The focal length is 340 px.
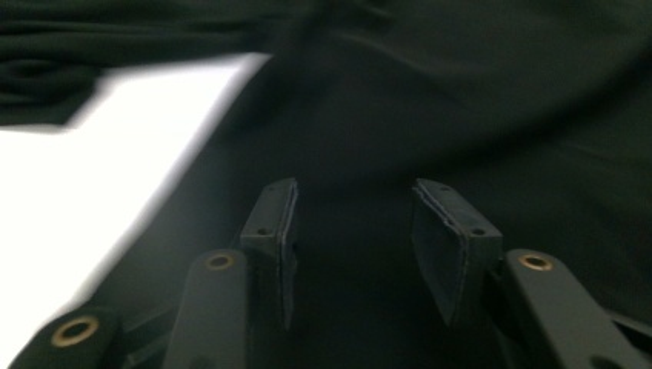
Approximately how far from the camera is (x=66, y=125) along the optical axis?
0.168 metres

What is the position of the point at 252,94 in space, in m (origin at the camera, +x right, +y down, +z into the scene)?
(-0.038, -0.047, 0.176)

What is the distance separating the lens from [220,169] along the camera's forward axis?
0.152 m

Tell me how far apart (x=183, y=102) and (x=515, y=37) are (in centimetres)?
19.3

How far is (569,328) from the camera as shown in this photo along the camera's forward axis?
50 millimetres

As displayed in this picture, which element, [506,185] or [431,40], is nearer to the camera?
[506,185]

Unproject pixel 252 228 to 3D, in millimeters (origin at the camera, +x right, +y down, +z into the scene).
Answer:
(-16, 10, 74)

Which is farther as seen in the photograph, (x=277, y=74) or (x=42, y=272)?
(x=277, y=74)

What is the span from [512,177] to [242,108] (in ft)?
0.434

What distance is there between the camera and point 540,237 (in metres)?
0.126

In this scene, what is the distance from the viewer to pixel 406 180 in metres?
0.144

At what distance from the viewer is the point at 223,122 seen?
0.551 feet

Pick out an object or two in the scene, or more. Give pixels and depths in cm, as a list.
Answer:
- dark fabric (479, 100): 16.9 cm

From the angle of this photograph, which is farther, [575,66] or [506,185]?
[575,66]

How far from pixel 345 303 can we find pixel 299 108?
0.102 metres

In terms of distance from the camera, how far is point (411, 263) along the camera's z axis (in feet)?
0.381

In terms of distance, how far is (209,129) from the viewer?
0.166m

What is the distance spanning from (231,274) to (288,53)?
15.5 cm
